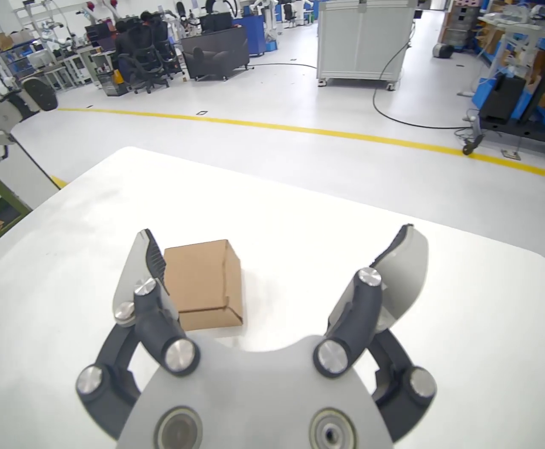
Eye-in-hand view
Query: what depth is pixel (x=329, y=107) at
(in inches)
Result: ~86.5 inches
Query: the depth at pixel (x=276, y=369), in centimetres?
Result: ~5.3 centimetres
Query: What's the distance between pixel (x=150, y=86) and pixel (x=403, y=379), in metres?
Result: ~4.424 metres
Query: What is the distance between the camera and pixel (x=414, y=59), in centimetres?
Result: ~336.4 centimetres
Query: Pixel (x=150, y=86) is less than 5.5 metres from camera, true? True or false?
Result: True
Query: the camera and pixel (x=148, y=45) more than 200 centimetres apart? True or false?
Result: True
